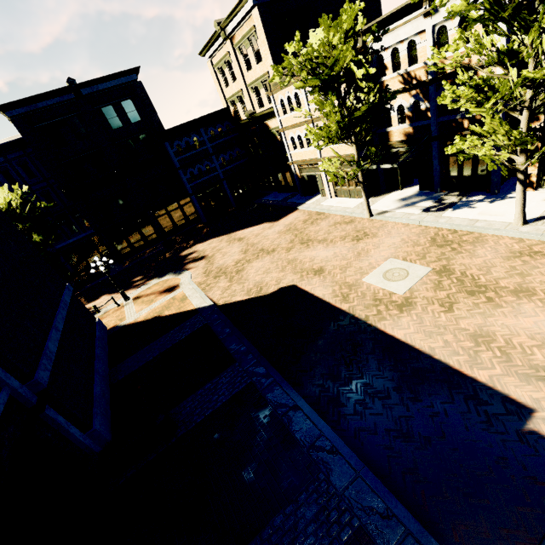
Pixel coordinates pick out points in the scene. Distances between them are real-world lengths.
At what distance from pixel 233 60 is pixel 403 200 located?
65.7ft

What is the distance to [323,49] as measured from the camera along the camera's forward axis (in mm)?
12680

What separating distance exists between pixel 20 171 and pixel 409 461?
119ft

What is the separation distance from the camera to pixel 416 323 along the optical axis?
948 cm

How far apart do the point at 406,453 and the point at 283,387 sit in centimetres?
381

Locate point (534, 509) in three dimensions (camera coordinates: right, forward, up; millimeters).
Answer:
(4865, 5062, -4406)

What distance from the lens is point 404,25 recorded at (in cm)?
1382

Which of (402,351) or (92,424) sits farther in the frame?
(92,424)

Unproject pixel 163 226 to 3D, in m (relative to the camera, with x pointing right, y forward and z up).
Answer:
(-11.98, 29.83, 5.08)

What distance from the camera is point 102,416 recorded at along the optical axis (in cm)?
1005

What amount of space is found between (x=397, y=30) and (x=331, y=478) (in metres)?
19.8

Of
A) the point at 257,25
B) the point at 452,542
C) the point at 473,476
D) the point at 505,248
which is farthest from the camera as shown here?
the point at 257,25

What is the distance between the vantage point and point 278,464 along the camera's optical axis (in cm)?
711

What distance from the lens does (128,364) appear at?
13.0m

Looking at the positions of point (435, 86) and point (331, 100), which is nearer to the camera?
point (331, 100)

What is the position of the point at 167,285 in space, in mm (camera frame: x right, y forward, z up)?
(-7574, 19625, -951)

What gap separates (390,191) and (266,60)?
14.0 meters

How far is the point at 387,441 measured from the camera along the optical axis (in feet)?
22.3

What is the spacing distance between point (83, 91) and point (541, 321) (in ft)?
109

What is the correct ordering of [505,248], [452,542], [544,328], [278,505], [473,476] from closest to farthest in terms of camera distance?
[452,542] → [473,476] → [278,505] → [544,328] → [505,248]

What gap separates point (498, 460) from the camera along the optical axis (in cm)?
580

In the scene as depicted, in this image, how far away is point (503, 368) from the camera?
7.29 metres

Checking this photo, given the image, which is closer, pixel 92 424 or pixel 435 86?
pixel 92 424
